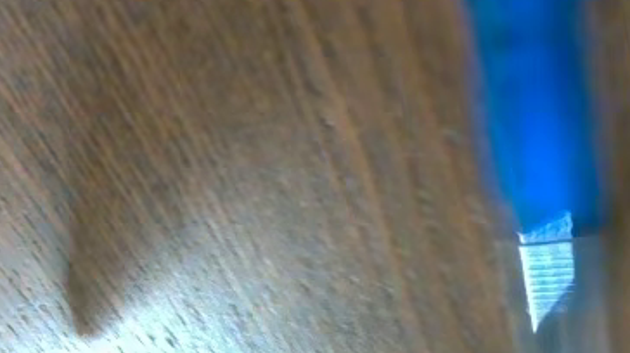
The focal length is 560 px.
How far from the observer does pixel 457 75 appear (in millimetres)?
84

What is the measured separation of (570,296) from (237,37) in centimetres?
7.4

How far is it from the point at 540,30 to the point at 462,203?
1.14 inches

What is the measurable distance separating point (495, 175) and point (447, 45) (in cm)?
2.3

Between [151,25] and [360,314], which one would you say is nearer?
[151,25]

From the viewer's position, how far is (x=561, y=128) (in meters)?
0.088

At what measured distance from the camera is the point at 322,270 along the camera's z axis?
9.8 centimetres

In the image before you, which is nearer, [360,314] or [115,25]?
[115,25]

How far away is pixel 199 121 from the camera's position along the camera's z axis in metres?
0.086

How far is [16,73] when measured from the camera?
0.267 feet

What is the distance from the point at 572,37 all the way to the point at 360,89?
31 mm

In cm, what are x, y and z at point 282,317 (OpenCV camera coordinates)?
(-0.6, 2.6, 10.2)

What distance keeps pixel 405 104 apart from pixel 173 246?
0.148 ft

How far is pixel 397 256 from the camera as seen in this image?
9.8 cm

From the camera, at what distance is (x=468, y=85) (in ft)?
0.278

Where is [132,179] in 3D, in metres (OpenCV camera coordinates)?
(-0.029, 0.000, 0.090)

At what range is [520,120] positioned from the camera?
0.286ft

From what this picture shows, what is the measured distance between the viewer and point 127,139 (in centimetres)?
8.7

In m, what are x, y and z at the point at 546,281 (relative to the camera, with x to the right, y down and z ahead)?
(0.041, 0.019, 0.101)

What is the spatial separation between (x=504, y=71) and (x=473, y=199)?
2.1 cm
